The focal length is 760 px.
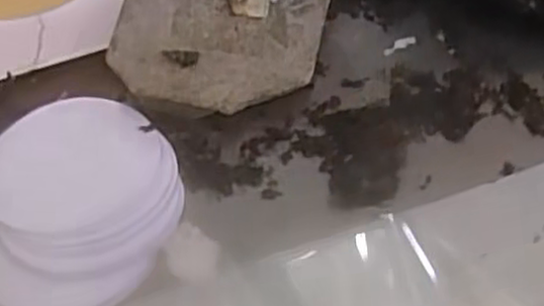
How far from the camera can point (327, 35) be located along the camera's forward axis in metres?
0.623

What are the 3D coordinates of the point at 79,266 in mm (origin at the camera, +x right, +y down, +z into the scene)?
(-125, 74, 503)

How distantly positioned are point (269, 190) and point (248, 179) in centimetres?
1.8

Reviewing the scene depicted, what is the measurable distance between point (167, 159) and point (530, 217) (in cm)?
25.7

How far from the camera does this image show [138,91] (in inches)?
22.24

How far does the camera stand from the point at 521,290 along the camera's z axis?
47.2cm

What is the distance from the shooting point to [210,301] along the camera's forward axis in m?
0.489

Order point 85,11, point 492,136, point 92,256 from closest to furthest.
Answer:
point 92,256 → point 492,136 → point 85,11

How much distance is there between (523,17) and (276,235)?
0.281 metres

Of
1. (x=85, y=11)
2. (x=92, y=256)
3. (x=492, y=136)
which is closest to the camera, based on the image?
(x=92, y=256)

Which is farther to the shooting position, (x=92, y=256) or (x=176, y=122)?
(x=176, y=122)

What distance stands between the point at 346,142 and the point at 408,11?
153 millimetres

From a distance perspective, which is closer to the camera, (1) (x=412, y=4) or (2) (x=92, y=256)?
(2) (x=92, y=256)

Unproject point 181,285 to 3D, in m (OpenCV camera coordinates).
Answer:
(-0.058, 0.086, 0.496)

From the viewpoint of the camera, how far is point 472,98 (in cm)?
57.5

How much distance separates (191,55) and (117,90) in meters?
0.065

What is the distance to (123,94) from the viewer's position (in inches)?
22.87

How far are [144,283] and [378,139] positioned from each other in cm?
19.4

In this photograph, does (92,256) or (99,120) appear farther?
(99,120)

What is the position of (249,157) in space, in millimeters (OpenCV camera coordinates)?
(-16, 3, 556)

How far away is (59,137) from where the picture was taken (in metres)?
0.559

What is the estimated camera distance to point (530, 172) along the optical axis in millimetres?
534

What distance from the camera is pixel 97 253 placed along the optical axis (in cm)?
50.7
